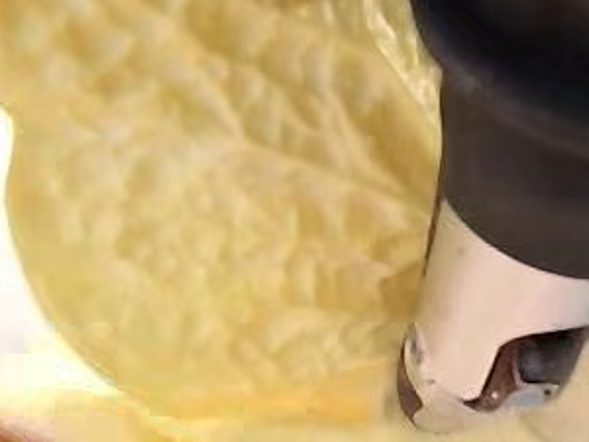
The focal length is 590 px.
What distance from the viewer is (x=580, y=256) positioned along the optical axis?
85 millimetres

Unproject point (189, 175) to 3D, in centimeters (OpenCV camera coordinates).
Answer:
(-2.0, -0.9, 12.0)

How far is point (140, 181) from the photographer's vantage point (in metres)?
0.122

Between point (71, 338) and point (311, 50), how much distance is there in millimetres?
76

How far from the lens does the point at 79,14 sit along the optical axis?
0.376ft

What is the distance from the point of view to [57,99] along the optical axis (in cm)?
11.9

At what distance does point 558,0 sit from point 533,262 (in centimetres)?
4.3

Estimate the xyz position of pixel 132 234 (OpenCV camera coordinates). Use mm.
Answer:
(-31, 2, 125)

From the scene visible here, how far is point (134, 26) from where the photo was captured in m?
0.114

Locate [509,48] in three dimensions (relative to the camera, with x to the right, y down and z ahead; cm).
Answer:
(2.5, -2.0, 6.5)

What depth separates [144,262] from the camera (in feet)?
0.412

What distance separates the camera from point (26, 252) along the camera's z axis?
0.129m

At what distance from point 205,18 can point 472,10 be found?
0.060 m

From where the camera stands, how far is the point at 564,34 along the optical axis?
6.0 cm

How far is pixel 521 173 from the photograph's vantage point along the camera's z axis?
3.12 inches

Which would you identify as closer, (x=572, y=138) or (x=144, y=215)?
(x=572, y=138)
